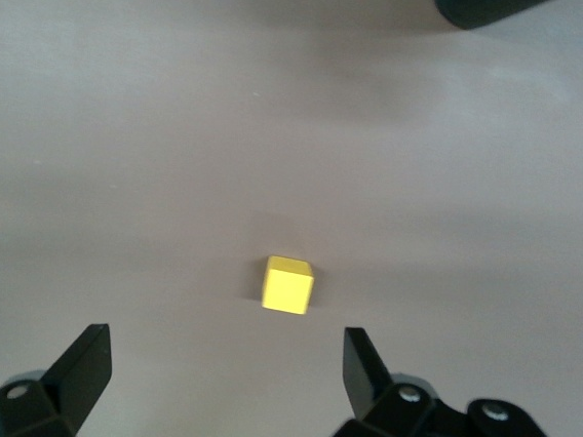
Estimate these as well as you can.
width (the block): 5.7 cm.
